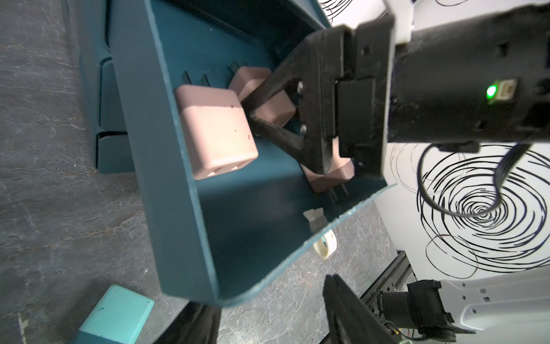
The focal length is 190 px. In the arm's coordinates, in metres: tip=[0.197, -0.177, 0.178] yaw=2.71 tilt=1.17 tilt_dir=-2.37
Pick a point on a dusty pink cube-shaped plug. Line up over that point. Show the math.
Dusty pink cube-shaped plug: pixel (222, 149)
Spot straight below the gripper: (169, 295)
Error right in the picture: about -0.037 m (as if seen from straight overhead; perspective puts the point's pixel right of the landing spot)
Error up in the picture: about 0.060 m
Picture right, in the arm's axes = (cos(yaw), sin(yaw)) = (cos(2.71), sin(2.71)) = (-0.908, 0.418)
Picture up, in the arm's axes = (-sin(yaw), cos(yaw)) = (-0.418, -0.908)
Move = error right * picture right + error up * picture up = -0.037 * (-0.908, 0.418) + 0.060 * (-0.418, -0.908) = (0.009, -0.070) m
Target = tip + move = (0.197, -0.177) + (0.009, -0.070) = (0.206, -0.247) m
Length of the move = sqrt(0.009^2 + (-0.070)^2) = 0.071 m
Lined up to begin with (within 0.02 m)? 0.071 >= 0.02, so no
